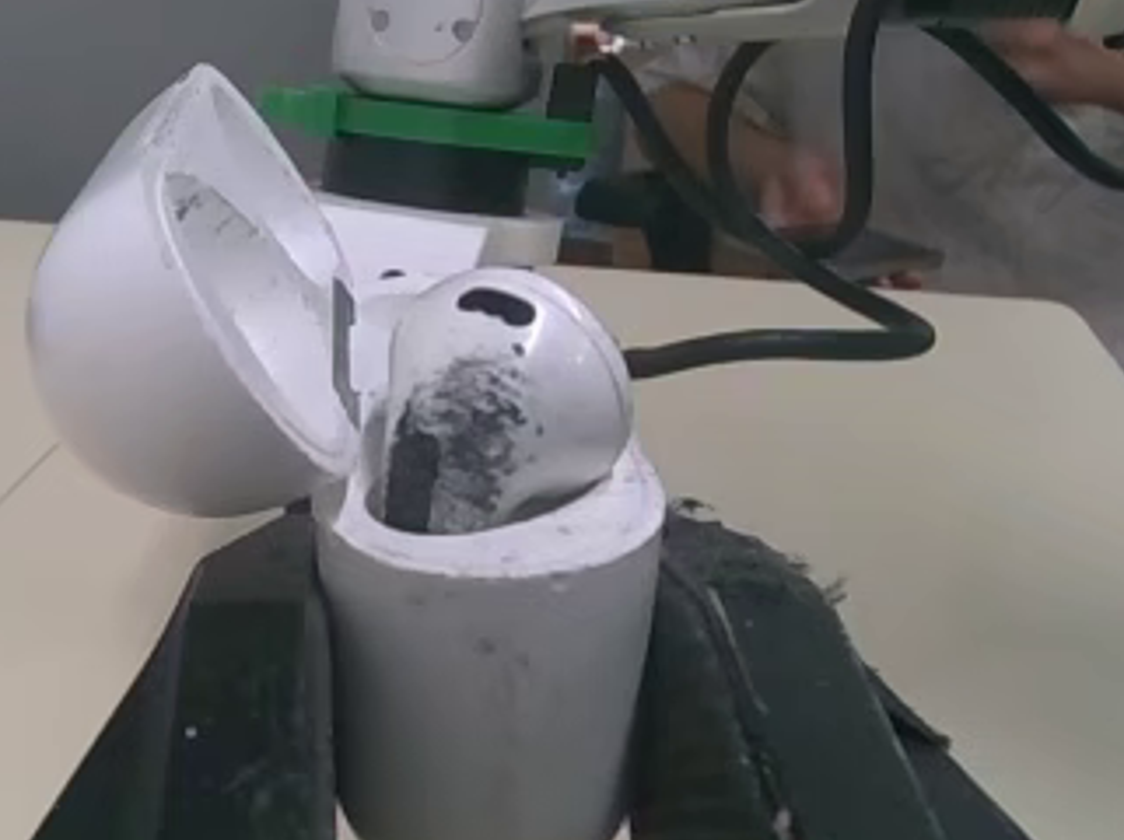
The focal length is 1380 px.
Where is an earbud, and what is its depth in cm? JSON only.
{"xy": [505, 393], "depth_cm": 7.5}
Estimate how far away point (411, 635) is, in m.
0.074
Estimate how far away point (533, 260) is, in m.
0.312
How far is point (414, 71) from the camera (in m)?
0.289
